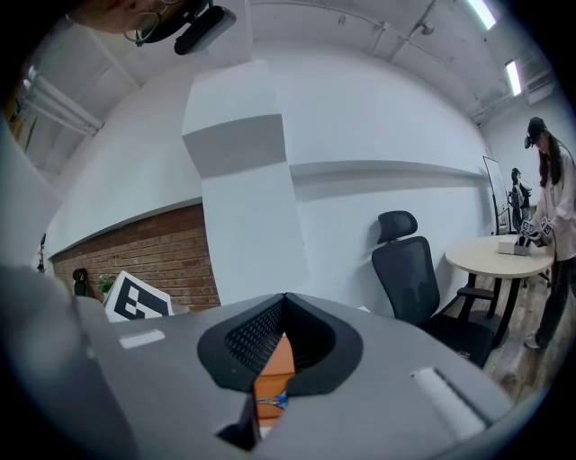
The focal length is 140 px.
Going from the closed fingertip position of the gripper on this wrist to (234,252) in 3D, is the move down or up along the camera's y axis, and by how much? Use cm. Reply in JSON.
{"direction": "down", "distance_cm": 5.1}

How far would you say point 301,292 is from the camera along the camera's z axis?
56.1cm

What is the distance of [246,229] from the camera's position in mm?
558

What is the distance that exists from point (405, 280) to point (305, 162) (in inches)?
33.31

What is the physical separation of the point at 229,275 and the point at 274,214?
0.33m

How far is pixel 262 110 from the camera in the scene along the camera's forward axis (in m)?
0.42

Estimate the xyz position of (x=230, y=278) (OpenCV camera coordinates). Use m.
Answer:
(-0.245, 0.225, 0.549)

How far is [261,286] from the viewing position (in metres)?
0.56

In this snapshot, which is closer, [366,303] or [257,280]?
[257,280]

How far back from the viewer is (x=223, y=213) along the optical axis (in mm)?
555

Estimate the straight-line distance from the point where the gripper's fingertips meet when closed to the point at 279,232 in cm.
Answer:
46.0

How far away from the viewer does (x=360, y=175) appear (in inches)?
30.87

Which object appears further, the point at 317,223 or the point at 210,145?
the point at 317,223

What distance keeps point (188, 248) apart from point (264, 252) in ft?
1.75

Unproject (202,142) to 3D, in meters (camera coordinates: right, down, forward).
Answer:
(-0.342, -0.344, 0.443)

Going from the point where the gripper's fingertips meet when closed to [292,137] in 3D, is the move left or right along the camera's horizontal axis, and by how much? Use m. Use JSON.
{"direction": "right", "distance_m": 0.031}

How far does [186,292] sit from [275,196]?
824 millimetres

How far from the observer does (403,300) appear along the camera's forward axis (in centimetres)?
55.3

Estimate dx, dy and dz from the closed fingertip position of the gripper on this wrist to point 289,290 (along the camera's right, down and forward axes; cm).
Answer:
(1.7, 22.1, 45.1)

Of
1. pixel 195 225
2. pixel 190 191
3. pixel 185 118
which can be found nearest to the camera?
pixel 185 118

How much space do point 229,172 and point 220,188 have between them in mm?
81

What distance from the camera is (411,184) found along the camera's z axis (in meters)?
0.82

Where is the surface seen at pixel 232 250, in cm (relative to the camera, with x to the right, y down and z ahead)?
(-23.2, 9.7, 55.3)

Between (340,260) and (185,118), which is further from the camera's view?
(340,260)

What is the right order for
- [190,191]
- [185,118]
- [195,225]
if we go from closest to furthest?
[185,118]
[190,191]
[195,225]

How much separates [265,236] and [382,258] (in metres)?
0.64

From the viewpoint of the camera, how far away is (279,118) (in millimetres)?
438
